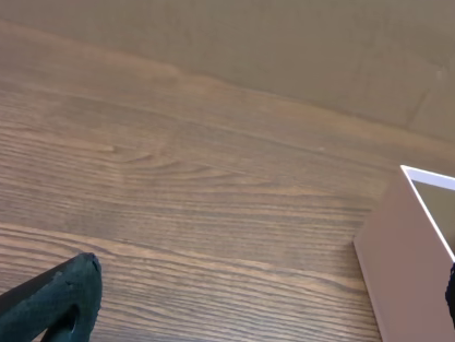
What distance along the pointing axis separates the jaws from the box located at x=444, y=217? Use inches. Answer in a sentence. The fingertips would draw even with the box located at x=444, y=217 after a forward move of 9.0 inches.
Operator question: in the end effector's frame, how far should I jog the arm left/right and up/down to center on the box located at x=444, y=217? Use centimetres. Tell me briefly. Shift 17.7 centimetres to the right and 15.8 centimetres down.
